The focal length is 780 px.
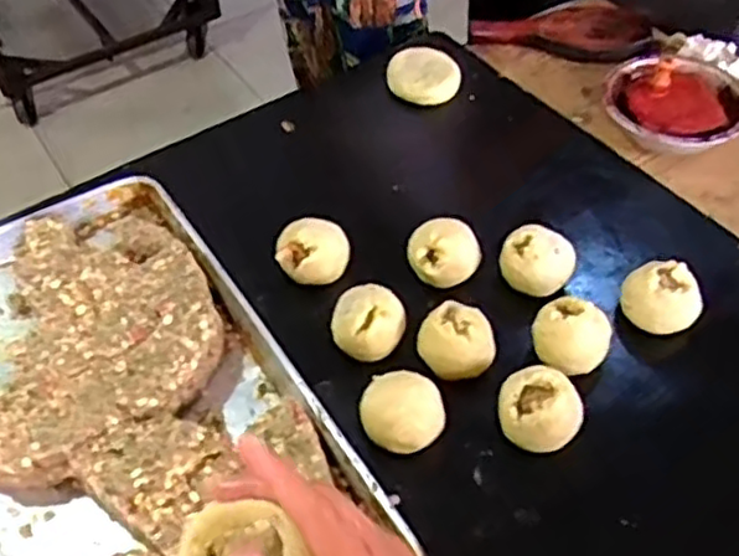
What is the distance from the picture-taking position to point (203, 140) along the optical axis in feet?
3.892

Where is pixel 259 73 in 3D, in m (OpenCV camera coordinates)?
(-0.335, -0.623, 2.387)

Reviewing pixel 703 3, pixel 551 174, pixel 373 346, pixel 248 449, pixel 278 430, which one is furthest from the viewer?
pixel 703 3

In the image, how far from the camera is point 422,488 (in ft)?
2.400

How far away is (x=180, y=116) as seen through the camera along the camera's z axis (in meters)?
2.177

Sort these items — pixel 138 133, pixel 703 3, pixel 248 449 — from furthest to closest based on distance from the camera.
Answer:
1. pixel 138 133
2. pixel 703 3
3. pixel 248 449

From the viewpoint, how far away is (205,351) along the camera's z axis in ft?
2.556

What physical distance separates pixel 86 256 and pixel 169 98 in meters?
1.411

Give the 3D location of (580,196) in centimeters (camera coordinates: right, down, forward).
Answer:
(25.4, -9.8, 94.0)

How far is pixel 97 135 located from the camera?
86.91 inches

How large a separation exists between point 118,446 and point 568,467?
0.412 metres

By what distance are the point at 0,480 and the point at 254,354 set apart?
0.870 feet

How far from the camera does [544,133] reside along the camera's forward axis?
1.012m

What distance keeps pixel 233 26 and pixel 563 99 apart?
1.476 m

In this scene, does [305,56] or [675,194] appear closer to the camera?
[675,194]

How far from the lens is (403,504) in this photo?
0.723 metres

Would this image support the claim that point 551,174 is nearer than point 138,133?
Yes

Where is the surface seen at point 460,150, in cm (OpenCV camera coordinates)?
(13.1, -18.2, 112.1)

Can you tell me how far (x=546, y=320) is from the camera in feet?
2.590

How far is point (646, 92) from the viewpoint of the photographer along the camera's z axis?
41.00 inches

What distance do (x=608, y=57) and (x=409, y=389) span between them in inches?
27.46

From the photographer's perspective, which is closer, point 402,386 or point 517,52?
point 402,386

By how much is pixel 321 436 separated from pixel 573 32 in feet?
2.525
